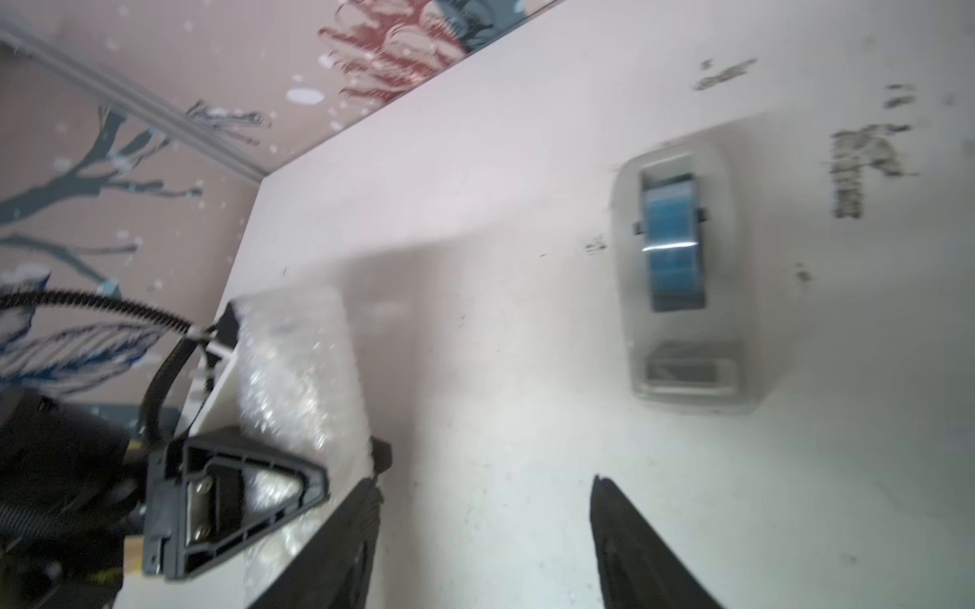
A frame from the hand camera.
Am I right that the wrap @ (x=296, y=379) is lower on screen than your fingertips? no
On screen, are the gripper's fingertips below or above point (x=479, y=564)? above
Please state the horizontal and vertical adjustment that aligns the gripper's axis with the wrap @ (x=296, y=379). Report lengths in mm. 111 left / 39 down
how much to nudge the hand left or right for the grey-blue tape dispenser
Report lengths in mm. 90 right
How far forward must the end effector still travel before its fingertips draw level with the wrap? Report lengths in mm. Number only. 95
